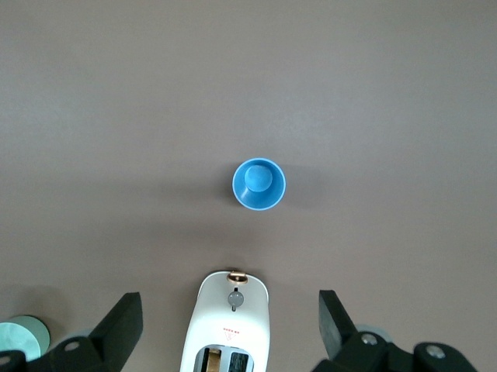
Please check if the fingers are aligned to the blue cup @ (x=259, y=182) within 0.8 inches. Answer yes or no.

no

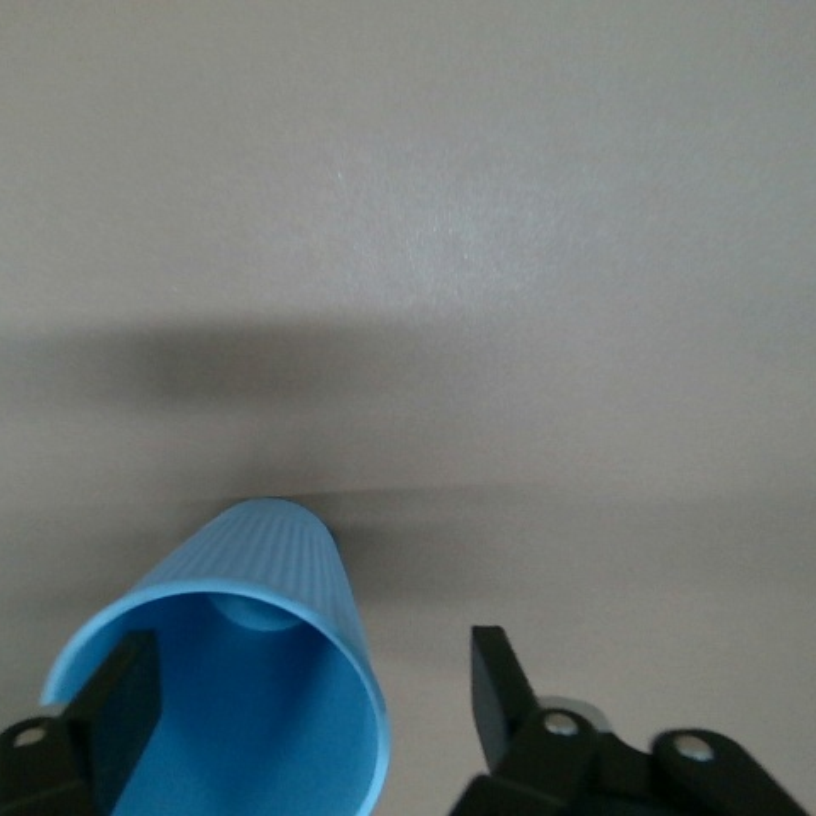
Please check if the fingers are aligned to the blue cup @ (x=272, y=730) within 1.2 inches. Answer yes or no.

no

